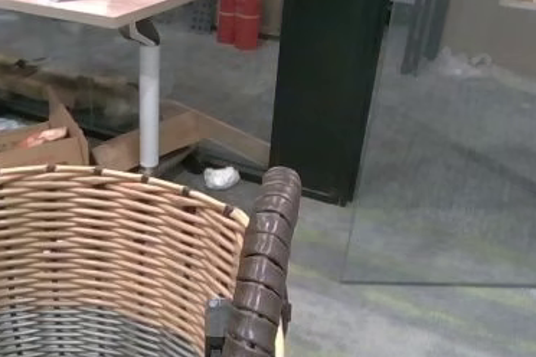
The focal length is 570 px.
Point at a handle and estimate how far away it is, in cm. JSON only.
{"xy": [261, 291], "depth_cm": 14.1}
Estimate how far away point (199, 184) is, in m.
1.974
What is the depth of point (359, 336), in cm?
138.8
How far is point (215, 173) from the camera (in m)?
1.954
